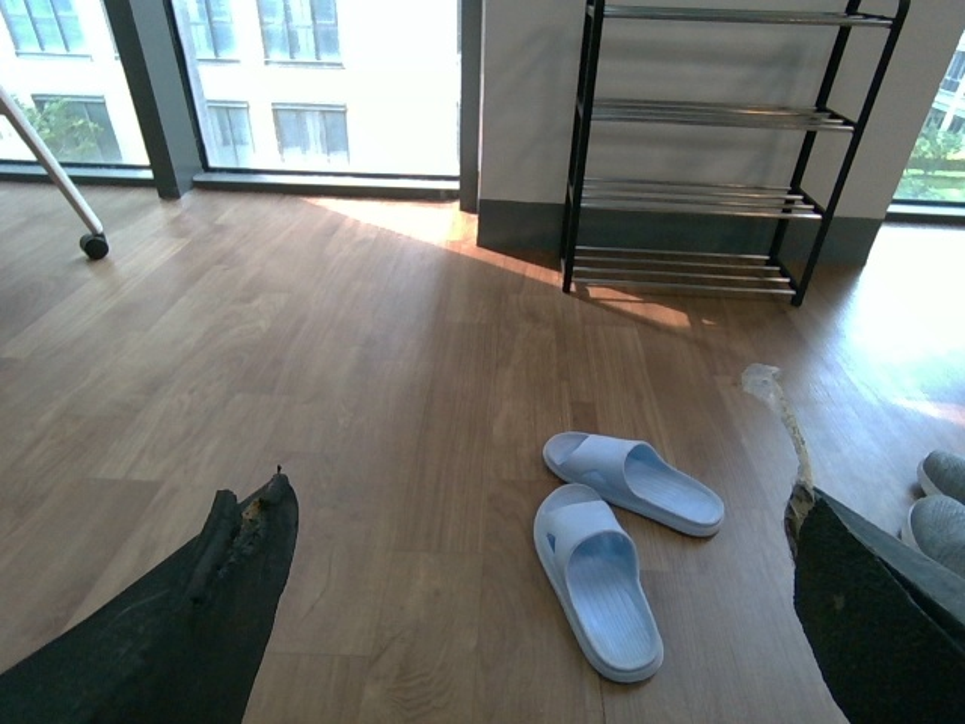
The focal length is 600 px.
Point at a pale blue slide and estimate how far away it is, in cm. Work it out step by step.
Position in the image: (588, 554)
Edges: (558, 488), (645, 679)
Apparent size = √((645 - 558)² + (679 - 488)²) = 210 px
Physical size ≈ 23.1 cm
Distance = focal length · physical size / apparent size = 600 · 23.1 / 210 = 66.0 cm
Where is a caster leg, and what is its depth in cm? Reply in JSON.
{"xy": [95, 248], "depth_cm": 142.0}
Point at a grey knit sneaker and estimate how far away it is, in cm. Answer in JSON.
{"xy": [932, 528], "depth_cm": 69.9}
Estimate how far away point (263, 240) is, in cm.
152.6
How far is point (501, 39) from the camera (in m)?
1.178
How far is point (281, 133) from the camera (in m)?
1.785
